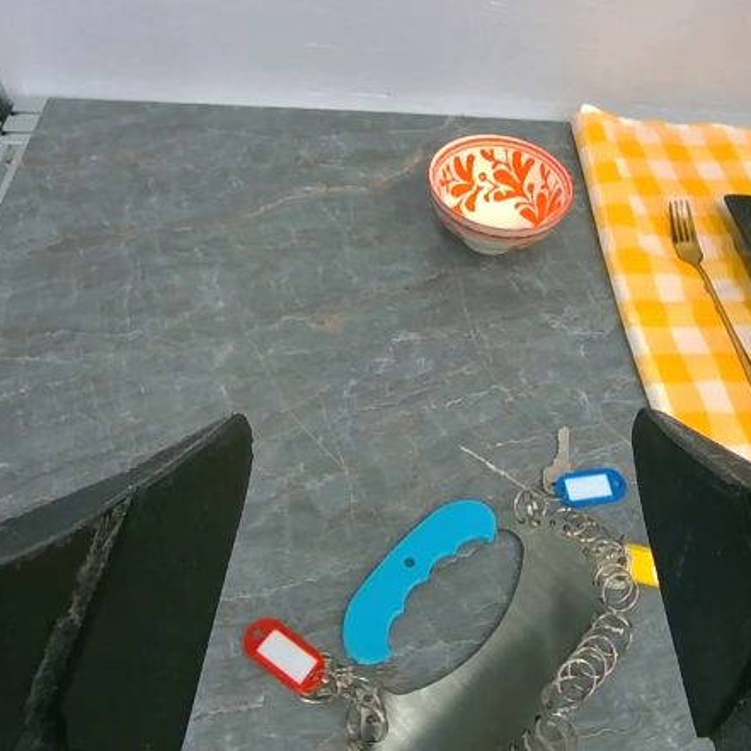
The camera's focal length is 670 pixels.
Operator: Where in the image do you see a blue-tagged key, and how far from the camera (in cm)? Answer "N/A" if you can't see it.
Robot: 590,486, 43.5 cm
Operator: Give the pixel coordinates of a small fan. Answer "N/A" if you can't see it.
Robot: N/A
